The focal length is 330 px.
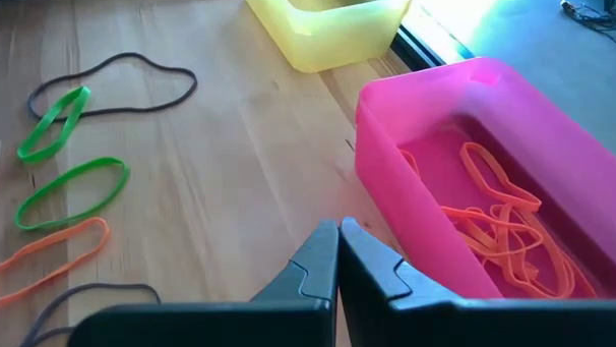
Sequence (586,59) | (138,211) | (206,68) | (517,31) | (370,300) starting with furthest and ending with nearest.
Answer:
1. (517,31)
2. (586,59)
3. (206,68)
4. (138,211)
5. (370,300)

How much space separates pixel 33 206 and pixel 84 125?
75mm

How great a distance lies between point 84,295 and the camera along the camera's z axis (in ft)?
0.62

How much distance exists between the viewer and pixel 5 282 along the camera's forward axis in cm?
19.1

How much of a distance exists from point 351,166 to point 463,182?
0.288 feet

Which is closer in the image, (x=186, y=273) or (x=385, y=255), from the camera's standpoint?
(x=385, y=255)

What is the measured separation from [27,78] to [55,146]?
0.10 metres

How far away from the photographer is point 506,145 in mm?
258

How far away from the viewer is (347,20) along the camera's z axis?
0.28 m

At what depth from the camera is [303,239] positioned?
0.727 ft

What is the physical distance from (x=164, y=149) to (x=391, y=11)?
231 millimetres

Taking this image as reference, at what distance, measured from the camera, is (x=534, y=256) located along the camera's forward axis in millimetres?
220

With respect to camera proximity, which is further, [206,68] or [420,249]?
[206,68]

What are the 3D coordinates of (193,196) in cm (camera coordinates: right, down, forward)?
(-8.1, 1.7, 23.4)

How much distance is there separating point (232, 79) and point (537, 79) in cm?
202.5

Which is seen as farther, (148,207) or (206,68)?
(206,68)

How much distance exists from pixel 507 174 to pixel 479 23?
2.28 metres

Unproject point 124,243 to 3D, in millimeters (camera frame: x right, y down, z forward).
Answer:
(-117, 45, 210)

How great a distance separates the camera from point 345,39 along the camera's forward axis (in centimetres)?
30.3

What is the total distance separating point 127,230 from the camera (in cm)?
21.5

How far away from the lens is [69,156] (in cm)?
24.6

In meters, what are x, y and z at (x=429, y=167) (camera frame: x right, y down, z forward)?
(0.097, -0.005, 0.263)

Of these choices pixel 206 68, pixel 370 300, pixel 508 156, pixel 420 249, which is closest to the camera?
pixel 370 300
